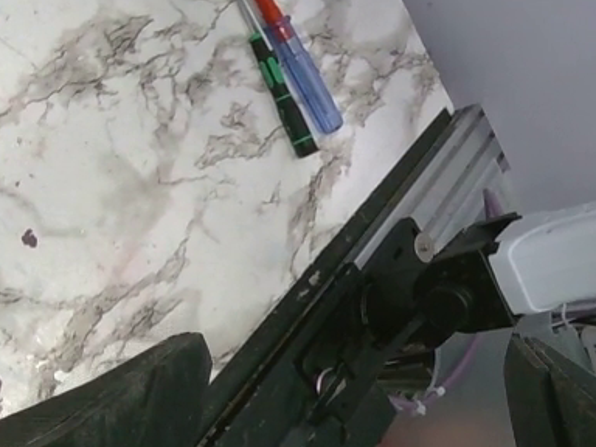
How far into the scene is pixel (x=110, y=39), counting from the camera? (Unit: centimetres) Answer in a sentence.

The distance between the lens and pixel (x=110, y=39) is 40.7 centimetres.

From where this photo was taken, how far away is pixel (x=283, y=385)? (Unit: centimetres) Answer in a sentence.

Pixel (x=283, y=385) appears at a camera distance of 45.0 centimetres.

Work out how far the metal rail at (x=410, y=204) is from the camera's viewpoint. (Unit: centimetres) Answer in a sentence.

In this image, the depth of the metal rail at (x=410, y=204) is roughly 59.4 centimetres.

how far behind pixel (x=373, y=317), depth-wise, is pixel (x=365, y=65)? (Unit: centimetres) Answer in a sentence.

From the viewpoint, pixel (x=365, y=65) is farther than pixel (x=373, y=317) by approximately 9.0 centimetres.

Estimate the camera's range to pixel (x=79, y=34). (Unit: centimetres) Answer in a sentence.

The camera sees pixel (x=79, y=34) at a depth of 39.4 centimetres.

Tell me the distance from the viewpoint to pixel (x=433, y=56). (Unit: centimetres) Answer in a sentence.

Along the camera's viewing axis, pixel (x=433, y=56) is 68.8 centimetres out.

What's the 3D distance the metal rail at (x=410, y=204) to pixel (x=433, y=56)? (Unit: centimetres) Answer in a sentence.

The Euclidean distance from the metal rail at (x=410, y=204) to pixel (x=433, y=56) measures 19.8 centimetres.

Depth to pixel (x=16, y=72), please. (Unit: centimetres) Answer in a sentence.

The estimated depth of pixel (x=16, y=72) from the camera is 36.4 centimetres.

